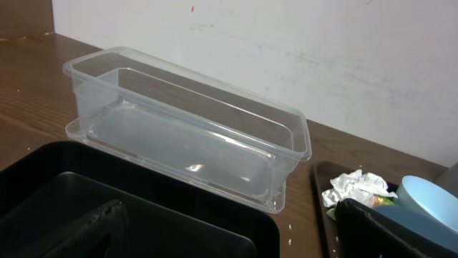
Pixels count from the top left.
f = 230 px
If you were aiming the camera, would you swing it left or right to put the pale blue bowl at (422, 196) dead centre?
right
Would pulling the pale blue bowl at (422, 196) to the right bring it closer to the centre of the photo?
no
